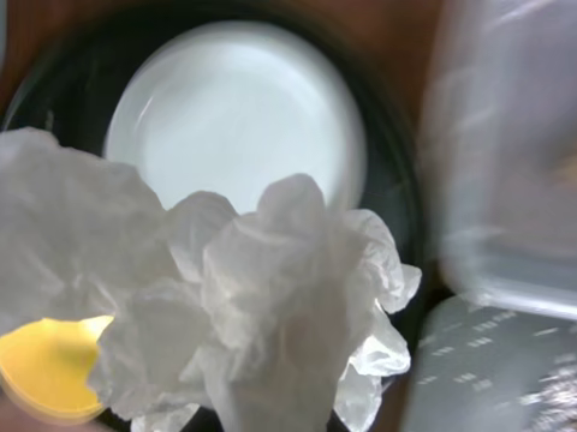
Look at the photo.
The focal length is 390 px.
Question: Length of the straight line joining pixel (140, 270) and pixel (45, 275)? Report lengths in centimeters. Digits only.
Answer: 2.7

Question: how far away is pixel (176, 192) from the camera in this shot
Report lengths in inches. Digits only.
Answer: 11.6

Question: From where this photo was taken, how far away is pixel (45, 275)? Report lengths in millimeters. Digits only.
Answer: 112

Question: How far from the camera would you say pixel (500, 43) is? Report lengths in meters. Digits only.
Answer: 0.250

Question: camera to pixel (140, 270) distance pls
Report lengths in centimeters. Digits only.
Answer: 12.0

